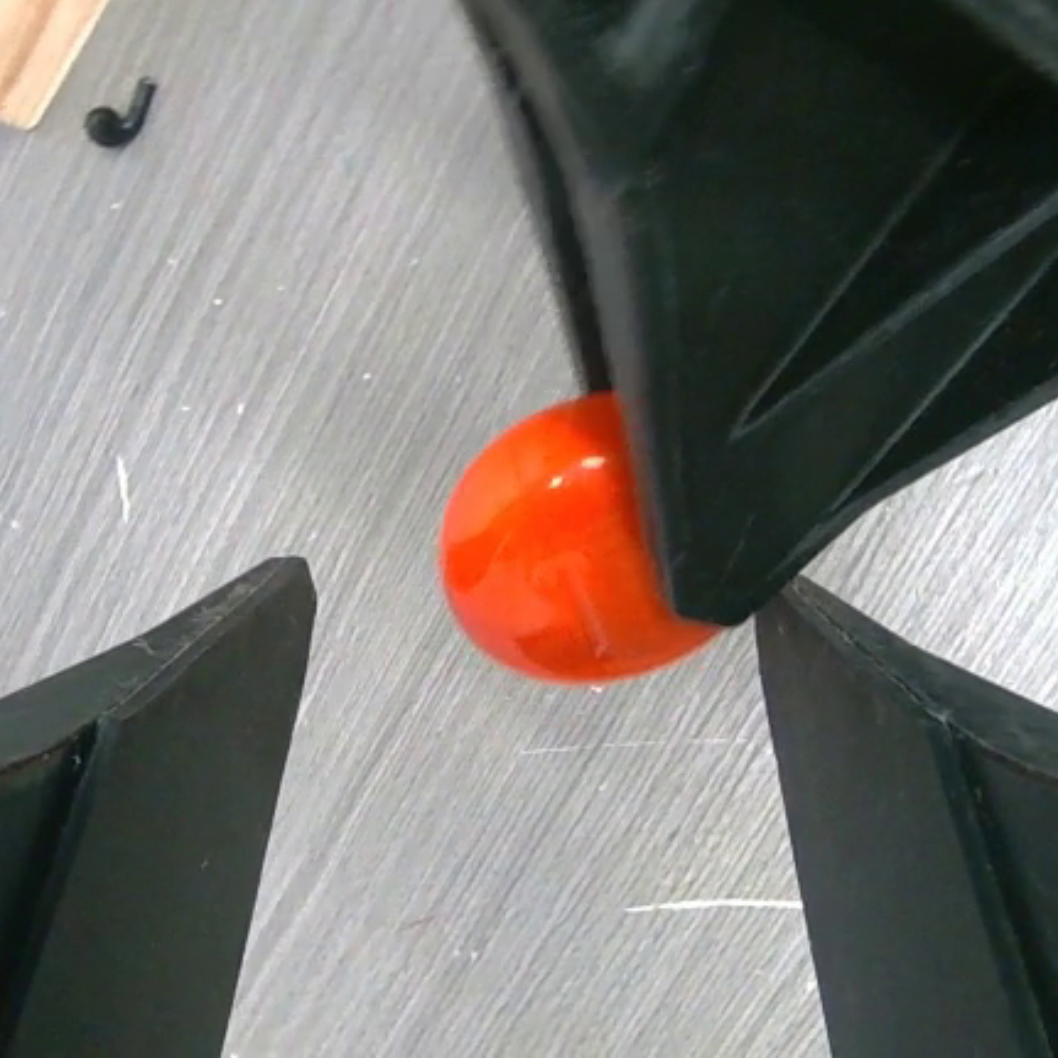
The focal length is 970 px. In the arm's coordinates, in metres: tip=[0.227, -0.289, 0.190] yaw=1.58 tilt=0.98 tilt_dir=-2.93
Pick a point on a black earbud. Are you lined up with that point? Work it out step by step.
Black earbud: at (109, 126)
Spot straight below the gripper: (528, 582)
Offset right in the image ≈ -0.218 m
Offset up in the image ≈ 0.165 m
Image right, in the arm's axes = (cos(yaw), sin(yaw)) = (cos(1.58), sin(1.58)) = (-0.009, 1.000)
Image up, in the arm's axes = (-sin(yaw), cos(yaw)) = (-1.000, -0.009)
Move = offset right * image right + offset up * image up = -0.218 * (-0.009, 1.000) + 0.165 * (-1.000, -0.009) = (-0.163, -0.219) m
Target = tip + move = (0.227, -0.289) + (-0.163, -0.219) = (0.064, -0.508) m
Length of the move = sqrt((-0.163)^2 + (-0.219)^2) = 0.273 m
Lined up (within 0.02 m)? 0.273 >= 0.02, so no
